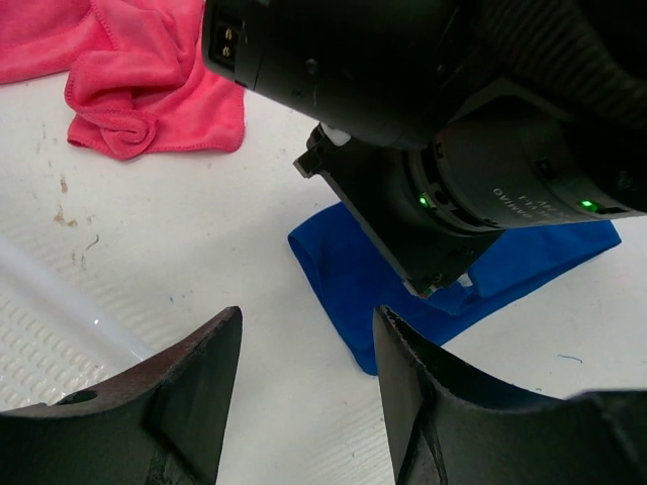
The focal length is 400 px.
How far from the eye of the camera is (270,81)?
0.088 meters

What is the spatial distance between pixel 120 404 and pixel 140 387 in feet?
0.042

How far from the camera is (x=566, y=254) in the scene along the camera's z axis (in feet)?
1.281

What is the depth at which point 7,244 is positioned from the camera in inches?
13.62

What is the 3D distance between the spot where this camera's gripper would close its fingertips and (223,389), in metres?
0.042

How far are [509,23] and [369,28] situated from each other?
0.024 metres

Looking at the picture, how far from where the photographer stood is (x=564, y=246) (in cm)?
39.2

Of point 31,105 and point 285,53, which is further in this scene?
point 31,105

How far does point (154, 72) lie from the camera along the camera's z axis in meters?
0.379

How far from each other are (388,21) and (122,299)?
342mm

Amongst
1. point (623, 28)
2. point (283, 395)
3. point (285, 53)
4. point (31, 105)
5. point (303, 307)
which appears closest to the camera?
point (623, 28)

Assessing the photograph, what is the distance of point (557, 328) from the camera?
0.369 meters

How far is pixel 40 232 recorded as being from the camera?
0.352 m

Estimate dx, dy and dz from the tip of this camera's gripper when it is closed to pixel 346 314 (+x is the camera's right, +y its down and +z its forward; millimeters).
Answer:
(22, 37, 201)

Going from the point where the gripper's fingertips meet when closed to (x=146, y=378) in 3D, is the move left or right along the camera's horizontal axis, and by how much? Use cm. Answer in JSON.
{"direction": "left", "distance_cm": 3.0}

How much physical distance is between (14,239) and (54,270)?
47 mm

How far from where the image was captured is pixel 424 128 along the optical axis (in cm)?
9.1

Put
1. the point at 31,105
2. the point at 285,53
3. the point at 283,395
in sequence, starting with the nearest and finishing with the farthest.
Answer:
1. the point at 285,53
2. the point at 283,395
3. the point at 31,105

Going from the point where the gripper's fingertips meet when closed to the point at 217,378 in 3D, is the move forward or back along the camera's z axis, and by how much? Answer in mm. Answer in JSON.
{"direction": "back", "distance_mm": 37}

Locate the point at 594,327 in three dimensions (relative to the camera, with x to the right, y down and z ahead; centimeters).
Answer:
(25.3, 7.9, 37.3)

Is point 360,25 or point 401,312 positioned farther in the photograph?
point 401,312

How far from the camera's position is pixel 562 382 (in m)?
0.353

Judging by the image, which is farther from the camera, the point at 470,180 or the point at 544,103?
the point at 470,180

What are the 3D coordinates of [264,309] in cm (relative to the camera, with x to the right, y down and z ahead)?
(-5.8, 5.7, 34.9)

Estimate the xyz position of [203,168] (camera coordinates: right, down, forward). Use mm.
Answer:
(-124, -76, 387)

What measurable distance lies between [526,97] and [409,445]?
0.077m

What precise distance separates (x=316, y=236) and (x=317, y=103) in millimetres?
281
